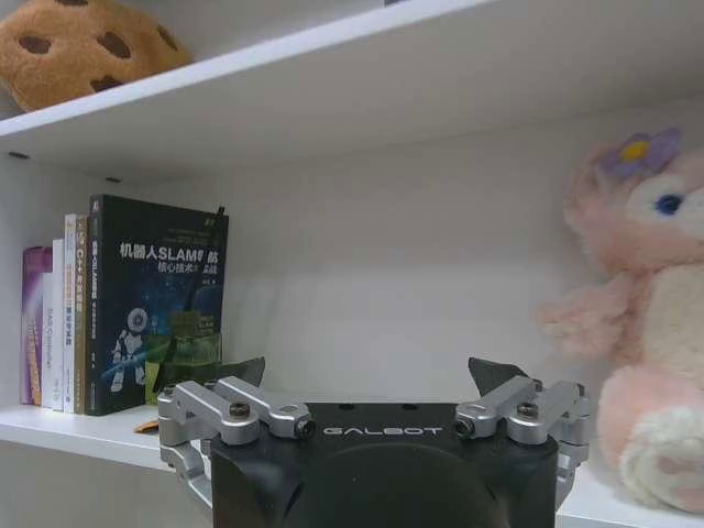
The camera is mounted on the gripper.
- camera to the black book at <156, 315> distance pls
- Its depth is about 55.9 centimetres.
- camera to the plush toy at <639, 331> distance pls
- Its depth is about 33.8 centimetres.
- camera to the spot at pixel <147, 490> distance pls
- Its depth is about 69.9 centimetres.
